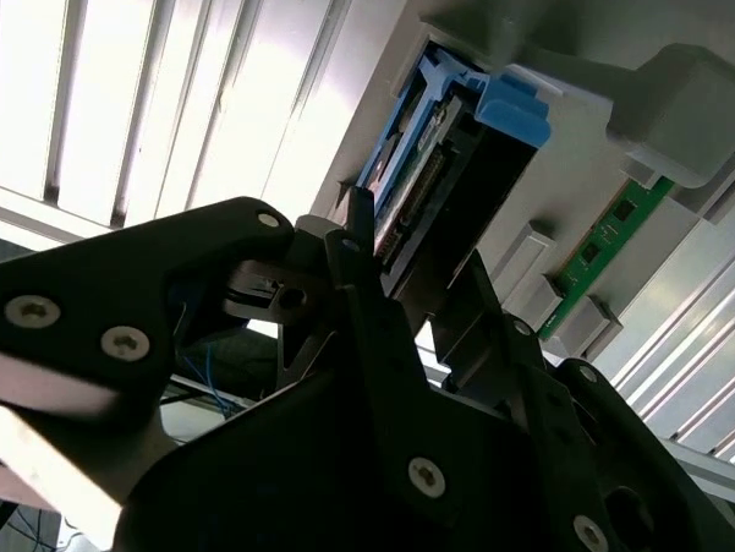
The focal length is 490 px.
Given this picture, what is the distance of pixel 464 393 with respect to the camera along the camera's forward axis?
121 millimetres

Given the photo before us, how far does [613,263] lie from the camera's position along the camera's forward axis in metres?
0.296

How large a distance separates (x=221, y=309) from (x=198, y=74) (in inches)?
7.59

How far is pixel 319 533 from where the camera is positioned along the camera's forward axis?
0.060 metres

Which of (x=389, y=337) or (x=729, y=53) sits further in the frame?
(x=729, y=53)

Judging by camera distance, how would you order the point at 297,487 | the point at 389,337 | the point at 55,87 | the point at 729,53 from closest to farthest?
1. the point at 297,487
2. the point at 389,337
3. the point at 729,53
4. the point at 55,87

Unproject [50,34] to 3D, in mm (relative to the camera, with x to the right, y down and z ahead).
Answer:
(-162, -123, 246)

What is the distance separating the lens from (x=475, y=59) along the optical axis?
0.763ft

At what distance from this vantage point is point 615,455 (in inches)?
3.99

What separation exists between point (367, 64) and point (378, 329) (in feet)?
0.654

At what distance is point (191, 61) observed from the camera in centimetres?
25.1

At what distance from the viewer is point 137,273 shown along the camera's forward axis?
0.261 feet

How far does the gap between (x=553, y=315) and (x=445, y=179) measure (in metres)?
0.199

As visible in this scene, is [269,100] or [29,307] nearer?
[29,307]

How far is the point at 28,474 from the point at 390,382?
5.3 centimetres

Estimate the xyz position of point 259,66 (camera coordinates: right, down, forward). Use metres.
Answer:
(-0.056, -0.109, 0.252)

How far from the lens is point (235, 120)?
0.266 meters

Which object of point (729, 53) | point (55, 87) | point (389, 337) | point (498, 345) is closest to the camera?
point (389, 337)

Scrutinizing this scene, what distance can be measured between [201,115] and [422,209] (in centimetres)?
19.0

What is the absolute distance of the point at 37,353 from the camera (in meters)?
0.061

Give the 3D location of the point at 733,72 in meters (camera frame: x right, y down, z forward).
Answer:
(0.089, -0.050, 0.116)

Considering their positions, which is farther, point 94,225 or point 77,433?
point 94,225

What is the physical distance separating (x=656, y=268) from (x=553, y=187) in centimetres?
9.2
